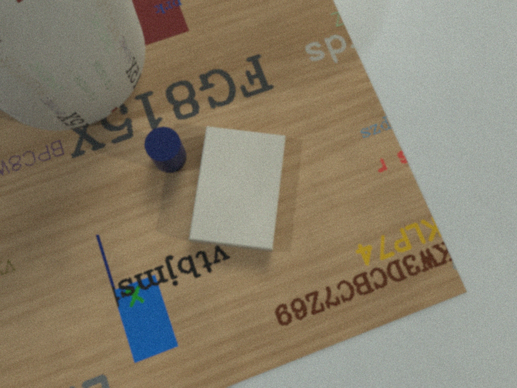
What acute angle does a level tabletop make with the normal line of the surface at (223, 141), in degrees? 90
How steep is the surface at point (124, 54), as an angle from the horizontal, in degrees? 88
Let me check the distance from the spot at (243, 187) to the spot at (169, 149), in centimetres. 5
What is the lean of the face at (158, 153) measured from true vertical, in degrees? 90
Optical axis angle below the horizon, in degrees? 77
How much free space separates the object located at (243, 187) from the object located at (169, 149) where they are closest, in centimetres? 1
